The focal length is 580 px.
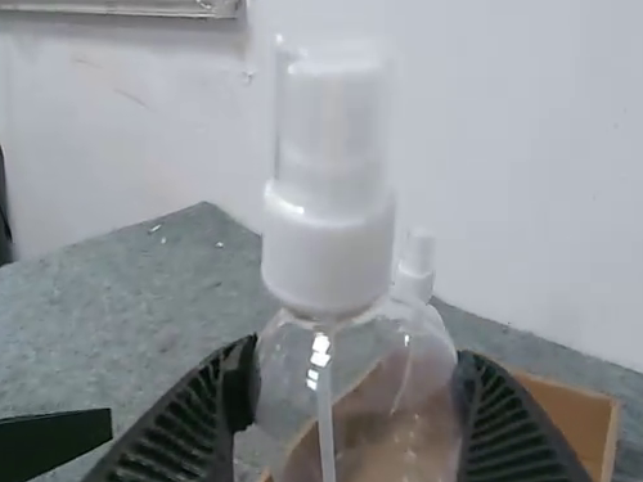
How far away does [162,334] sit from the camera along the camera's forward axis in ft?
1.618

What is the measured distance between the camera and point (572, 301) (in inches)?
17.79

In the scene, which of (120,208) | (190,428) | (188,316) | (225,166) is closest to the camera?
(190,428)

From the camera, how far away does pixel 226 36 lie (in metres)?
0.625

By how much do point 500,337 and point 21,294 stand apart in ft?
1.443

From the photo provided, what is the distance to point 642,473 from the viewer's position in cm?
33.7

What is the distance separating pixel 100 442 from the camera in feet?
0.652

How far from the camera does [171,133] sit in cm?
74.3

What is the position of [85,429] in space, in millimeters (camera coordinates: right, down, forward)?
(-77, 62, 196)

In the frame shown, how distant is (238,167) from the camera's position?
26.70 inches

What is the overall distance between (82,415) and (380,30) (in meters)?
0.407

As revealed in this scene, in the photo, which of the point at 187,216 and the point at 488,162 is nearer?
the point at 488,162

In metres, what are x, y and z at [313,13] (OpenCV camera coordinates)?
(-0.007, -0.211, 0.542)

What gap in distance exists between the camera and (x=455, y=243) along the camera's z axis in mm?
509

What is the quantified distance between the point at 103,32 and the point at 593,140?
2.088 ft

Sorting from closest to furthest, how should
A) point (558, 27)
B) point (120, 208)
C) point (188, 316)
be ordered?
1. point (558, 27)
2. point (188, 316)
3. point (120, 208)

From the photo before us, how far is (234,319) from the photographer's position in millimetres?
513

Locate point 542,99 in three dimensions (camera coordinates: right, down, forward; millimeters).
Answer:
(163, -105, 421)

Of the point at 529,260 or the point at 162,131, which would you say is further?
the point at 162,131

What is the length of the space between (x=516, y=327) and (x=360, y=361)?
1.378 feet

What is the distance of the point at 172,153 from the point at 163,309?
0.944 feet

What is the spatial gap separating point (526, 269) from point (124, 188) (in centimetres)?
61.2

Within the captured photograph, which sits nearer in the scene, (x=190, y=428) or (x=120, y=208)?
(x=190, y=428)
